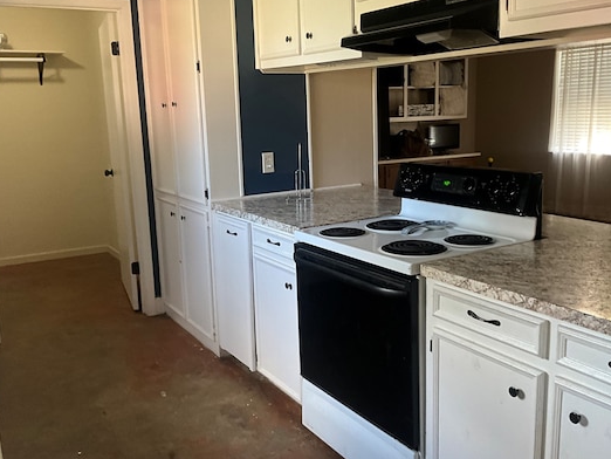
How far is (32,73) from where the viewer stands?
219 inches

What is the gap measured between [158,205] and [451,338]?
278 centimetres

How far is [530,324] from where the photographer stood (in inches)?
62.1

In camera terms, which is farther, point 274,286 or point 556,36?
point 274,286

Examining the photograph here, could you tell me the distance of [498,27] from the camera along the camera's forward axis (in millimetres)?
2022

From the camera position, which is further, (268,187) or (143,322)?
(143,322)

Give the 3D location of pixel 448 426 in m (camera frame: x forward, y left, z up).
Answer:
(1.91, -0.46, -0.63)

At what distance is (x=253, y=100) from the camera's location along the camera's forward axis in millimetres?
3363

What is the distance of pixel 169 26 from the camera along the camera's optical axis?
360 centimetres

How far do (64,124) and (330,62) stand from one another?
3.76 m

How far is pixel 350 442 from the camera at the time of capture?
2.35 meters

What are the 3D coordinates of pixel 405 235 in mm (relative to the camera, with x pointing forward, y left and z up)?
(2308, -390, -25)

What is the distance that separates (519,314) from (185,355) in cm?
242

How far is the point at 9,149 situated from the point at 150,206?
225 cm

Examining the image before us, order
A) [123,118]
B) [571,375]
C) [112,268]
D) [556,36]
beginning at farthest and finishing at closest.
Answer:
[112,268]
[123,118]
[556,36]
[571,375]

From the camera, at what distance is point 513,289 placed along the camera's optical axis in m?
1.60

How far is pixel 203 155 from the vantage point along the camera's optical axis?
10.9 ft

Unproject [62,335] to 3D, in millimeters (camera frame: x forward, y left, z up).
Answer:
(3977, 1599, -698)

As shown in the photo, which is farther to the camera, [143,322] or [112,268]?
[112,268]

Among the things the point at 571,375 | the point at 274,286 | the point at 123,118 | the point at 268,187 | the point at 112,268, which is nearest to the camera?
the point at 571,375

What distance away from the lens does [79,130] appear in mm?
5828

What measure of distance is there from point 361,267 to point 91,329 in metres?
2.60

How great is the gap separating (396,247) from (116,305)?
3054 millimetres
